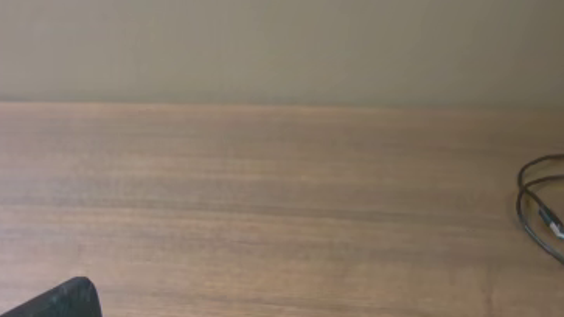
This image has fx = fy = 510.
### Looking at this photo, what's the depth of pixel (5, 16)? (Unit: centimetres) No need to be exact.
It's 68 cm away.

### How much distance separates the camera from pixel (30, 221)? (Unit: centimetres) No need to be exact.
It's roughly 47 cm from the lens.

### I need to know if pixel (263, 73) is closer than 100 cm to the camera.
yes

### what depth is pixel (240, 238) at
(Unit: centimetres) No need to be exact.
Looks like 42 cm.

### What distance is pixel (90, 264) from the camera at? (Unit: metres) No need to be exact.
I'd estimate 0.41 m.

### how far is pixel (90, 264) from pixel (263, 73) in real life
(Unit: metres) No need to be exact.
Best guess: 0.32 m.

